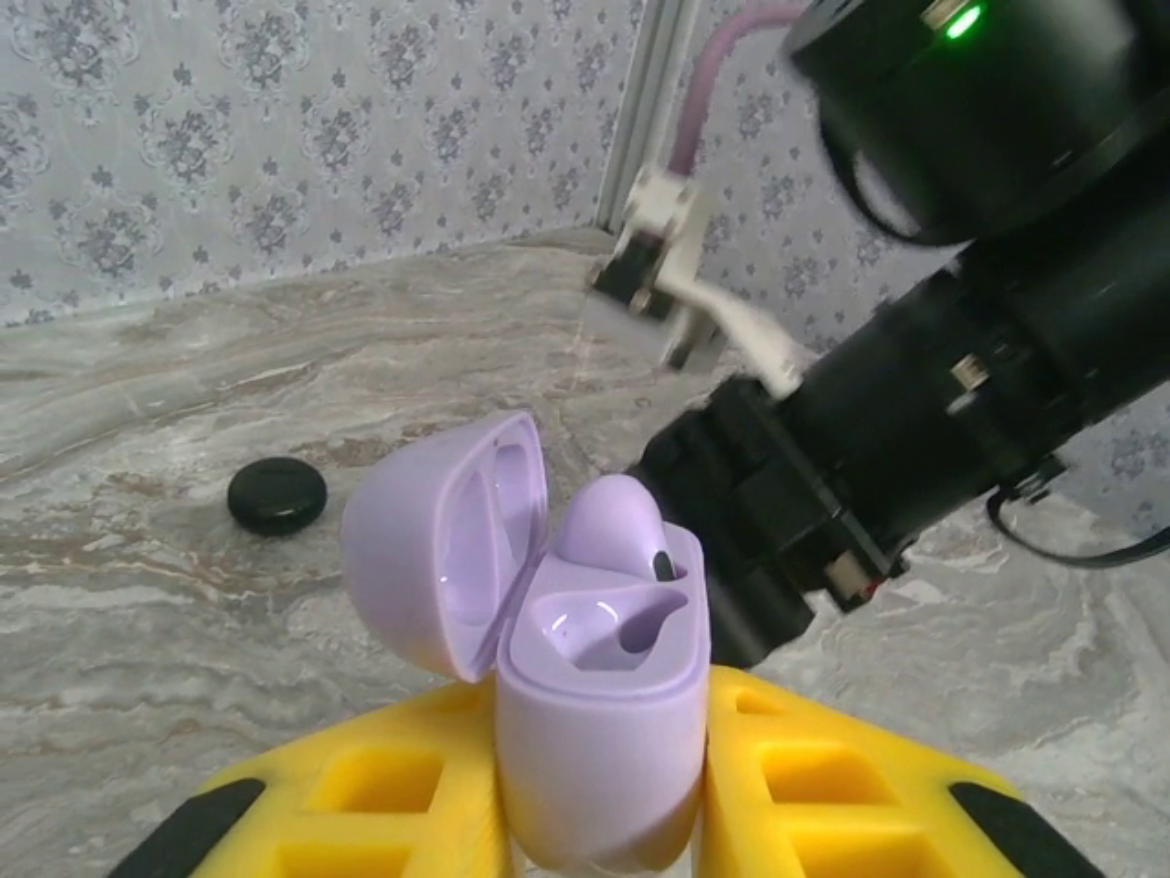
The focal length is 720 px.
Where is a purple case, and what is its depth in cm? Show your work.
Location: (461, 580)
Edges: (430, 438), (694, 816)
Apparent span = sqrt((694 - 430)^2 + (816 - 438)^2) = 461 px
True span ≈ 4.6 cm
Distance = focal length * true span / apparent span = 720 * 4.6 / 461 = 7.2 cm
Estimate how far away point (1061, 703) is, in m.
0.404
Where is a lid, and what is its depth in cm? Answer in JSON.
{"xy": [445, 522], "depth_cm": 6.6}
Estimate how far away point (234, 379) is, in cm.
46.6
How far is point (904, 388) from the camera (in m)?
0.180
